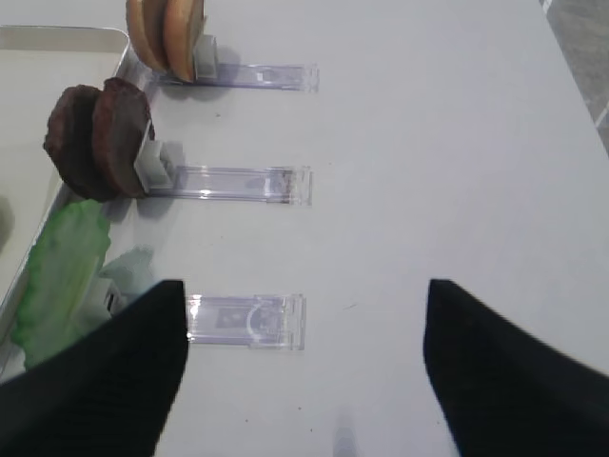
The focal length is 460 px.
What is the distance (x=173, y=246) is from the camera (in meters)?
0.339

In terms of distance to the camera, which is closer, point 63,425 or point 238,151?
point 63,425

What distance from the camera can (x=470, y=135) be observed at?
429 millimetres

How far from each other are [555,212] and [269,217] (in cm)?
23.1

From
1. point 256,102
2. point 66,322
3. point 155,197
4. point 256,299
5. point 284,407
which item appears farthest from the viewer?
point 256,102

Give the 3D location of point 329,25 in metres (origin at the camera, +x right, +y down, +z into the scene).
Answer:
(0.025, -0.211, 0.521)

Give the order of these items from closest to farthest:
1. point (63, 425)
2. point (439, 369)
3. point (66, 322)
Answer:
point (63, 425) → point (439, 369) → point (66, 322)

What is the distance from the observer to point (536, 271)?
34.5 centimetres

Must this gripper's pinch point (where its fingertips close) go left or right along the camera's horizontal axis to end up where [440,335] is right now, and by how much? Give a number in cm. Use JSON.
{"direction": "right", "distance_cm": 3.2}

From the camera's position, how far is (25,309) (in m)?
0.221

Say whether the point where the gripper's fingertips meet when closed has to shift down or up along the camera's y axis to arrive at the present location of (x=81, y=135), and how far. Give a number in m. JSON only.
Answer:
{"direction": "up", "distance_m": 0.074}

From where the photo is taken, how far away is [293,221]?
0.358m

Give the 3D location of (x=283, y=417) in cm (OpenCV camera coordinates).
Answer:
(-1.4, 12.0, 27.5)

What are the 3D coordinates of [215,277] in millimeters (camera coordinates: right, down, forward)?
(-64, 44, 325)

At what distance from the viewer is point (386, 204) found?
14.71 inches

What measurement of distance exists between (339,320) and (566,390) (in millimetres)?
245

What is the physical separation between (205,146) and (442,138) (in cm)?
21.3

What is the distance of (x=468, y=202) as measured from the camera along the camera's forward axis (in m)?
0.381

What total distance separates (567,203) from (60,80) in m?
0.465

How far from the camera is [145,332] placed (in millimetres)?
92

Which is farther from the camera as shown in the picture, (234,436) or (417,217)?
(417,217)

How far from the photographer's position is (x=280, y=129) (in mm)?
420

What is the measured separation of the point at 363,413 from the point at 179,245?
6.72 inches

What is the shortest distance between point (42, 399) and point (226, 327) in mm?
243

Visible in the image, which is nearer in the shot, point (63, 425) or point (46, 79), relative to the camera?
point (63, 425)

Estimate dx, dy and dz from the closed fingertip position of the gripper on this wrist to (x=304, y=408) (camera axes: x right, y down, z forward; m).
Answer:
(-0.001, 0.091, 0.156)

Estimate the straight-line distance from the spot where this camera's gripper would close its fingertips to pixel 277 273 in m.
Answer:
0.209
